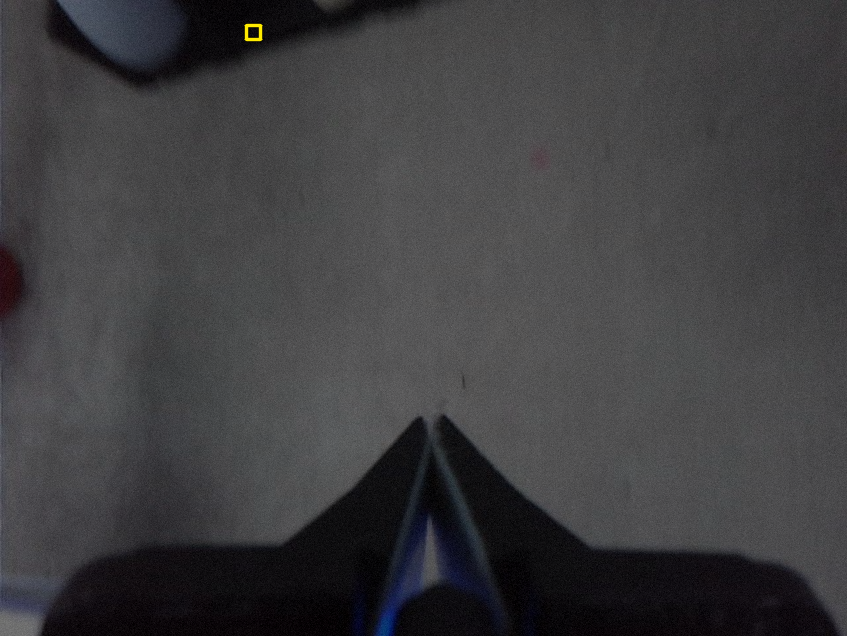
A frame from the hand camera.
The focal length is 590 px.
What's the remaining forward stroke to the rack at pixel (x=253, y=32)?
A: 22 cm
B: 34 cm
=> B
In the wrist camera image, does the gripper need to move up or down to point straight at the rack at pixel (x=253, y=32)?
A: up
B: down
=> A
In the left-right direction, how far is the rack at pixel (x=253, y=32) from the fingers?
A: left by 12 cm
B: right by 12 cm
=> A
